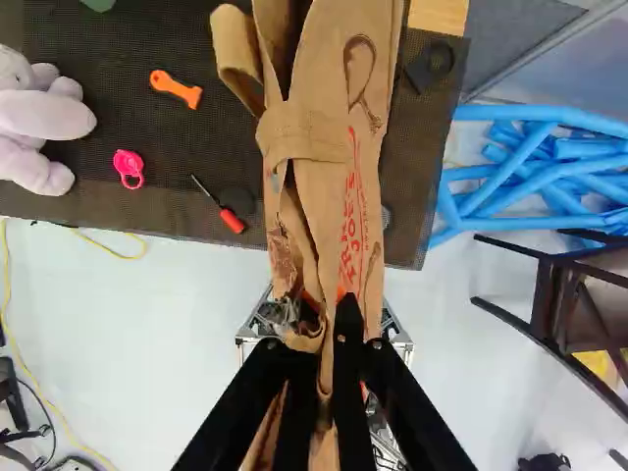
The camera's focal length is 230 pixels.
What depth does the camera see point (487, 67) at? A rough figure will do. Use a full sentence.
Relative to the camera, point (487, 67) sits at a depth of 29 in.
When you look at this photo, can you tell me which of the two, point (283, 134) or point (220, 185), is positioned farther away from the camera that took it? Use a full sentence.
In terms of distance to the camera, between point (283, 134) and point (220, 185) the larger belongs to point (220, 185).
Find the real distance, not the image one, between point (192, 377) and point (458, 210). A rough figure will do. Use a full sentence.
The vector from point (192, 377) to point (458, 210) has a length of 68 in.
What's the distance to point (458, 210) from the camera position? A rough figure will do. Use a full sentence.
As far as I can tell, point (458, 210) is 42 in from the camera.
Camera distance of point (192, 377)? A rough figure will do. Use a full sentence.
The camera's distance to point (192, 377) comes out to 55 in.
Please compute the straight-line distance between point (316, 308) and point (487, 67). A rough figure will do. Use a full sentence.
Point (487, 67) lies at a distance from point (316, 308) of about 40 in.
Would point (458, 248) be more than 20 in from the camera in this shot? Return a boolean.
True
